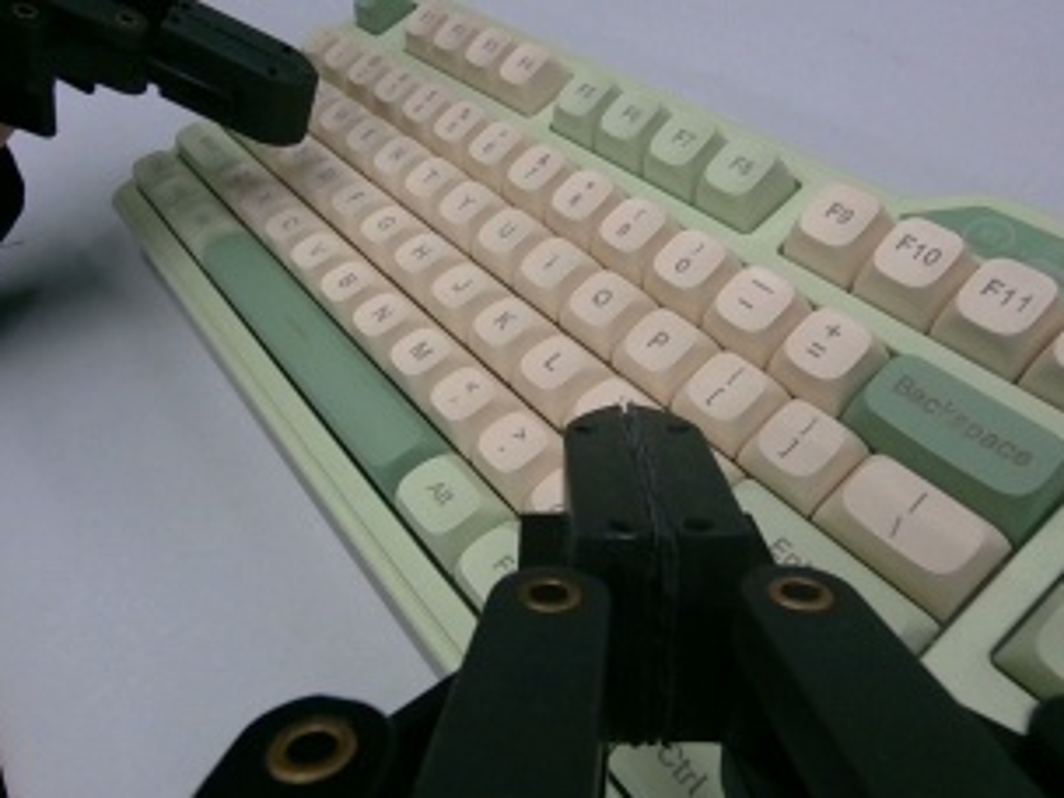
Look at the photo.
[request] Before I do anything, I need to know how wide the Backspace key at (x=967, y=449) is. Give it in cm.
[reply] 1.8
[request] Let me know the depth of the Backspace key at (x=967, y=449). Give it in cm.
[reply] 13.0
